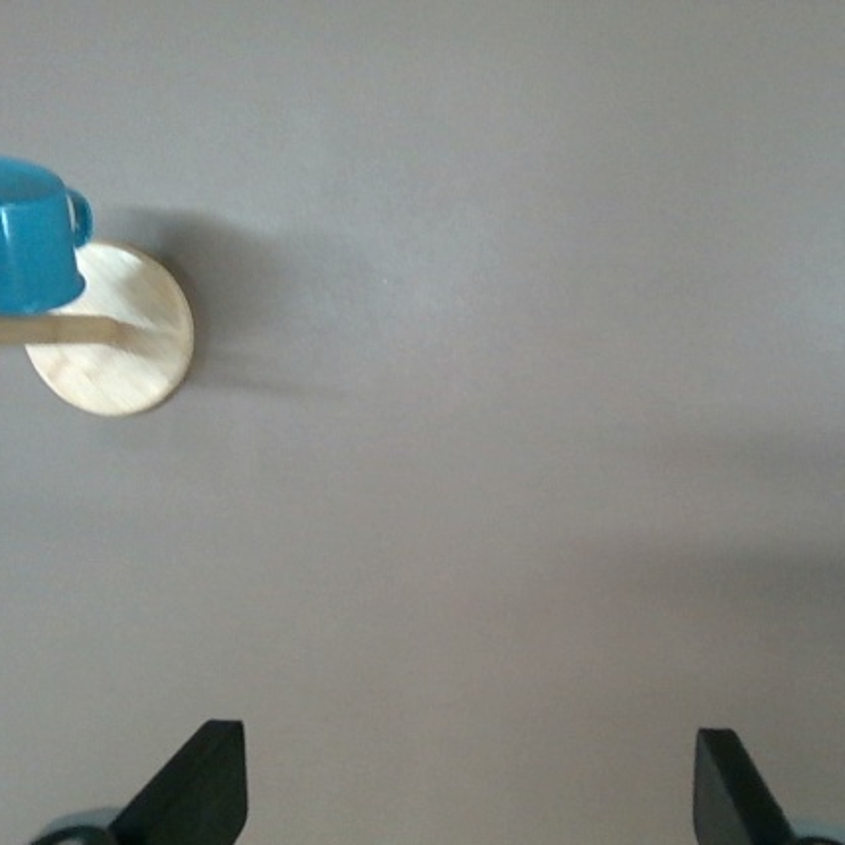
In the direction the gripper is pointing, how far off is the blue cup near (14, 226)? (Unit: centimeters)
Around 28.0 cm

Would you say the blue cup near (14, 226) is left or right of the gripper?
Left

